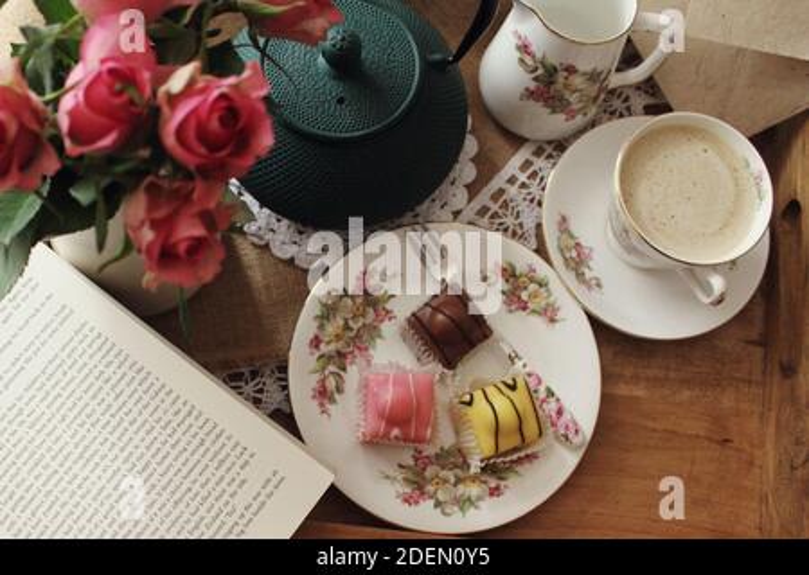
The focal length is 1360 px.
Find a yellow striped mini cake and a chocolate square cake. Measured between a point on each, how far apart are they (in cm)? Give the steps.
Yellow striped mini cake: pixel (497, 419), depth ≈ 71.4 cm
Chocolate square cake: pixel (446, 329), depth ≈ 72.5 cm
Difference in the image plane ≈ 5.4 cm
Depth difference = 72.5 - 71.4 = 1.1 cm
Total distance = √(difference in the image plane² + depth difference²) = √(5.4² + 1.1²) = 5.5 cm
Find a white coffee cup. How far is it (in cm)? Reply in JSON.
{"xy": [700, 248], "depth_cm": 74.5}
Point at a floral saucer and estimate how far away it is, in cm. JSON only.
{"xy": [441, 462], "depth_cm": 73.1}
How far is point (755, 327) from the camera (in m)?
0.78
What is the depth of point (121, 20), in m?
0.54
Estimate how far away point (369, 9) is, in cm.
72.1
